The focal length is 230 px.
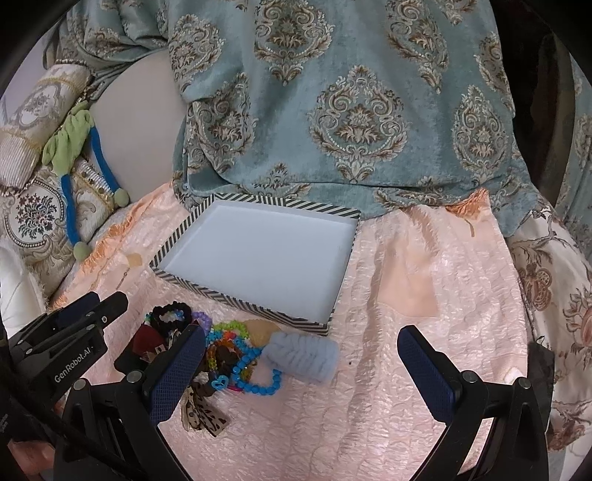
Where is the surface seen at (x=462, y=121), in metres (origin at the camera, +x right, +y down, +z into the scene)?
(0.360, -0.308, 0.329)

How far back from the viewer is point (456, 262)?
32.6 cm

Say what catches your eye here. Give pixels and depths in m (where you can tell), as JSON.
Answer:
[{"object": "green bead string", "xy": [231, 327]}, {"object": "fluffy pale blue scrunchie", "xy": [302, 353], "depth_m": 0.232}, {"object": "heart", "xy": [258, 385], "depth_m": 0.242}]

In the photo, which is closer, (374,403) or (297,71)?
(374,403)

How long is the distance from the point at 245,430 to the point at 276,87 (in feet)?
1.90

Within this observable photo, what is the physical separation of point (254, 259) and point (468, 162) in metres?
0.52

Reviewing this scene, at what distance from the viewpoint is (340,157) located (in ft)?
1.44

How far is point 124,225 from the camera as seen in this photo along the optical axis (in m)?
0.52

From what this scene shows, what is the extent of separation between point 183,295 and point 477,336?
45.9cm

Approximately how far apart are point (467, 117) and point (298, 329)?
55.4cm

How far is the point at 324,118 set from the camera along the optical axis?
0.40m

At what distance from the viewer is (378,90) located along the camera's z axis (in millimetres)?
349

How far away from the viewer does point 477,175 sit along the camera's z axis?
15.34 inches

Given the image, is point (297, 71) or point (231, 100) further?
point (231, 100)

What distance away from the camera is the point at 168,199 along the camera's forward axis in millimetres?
539

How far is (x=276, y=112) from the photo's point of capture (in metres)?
0.41

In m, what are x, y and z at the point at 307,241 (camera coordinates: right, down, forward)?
(0.016, -0.037, 0.394)

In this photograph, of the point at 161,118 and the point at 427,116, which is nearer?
the point at 427,116
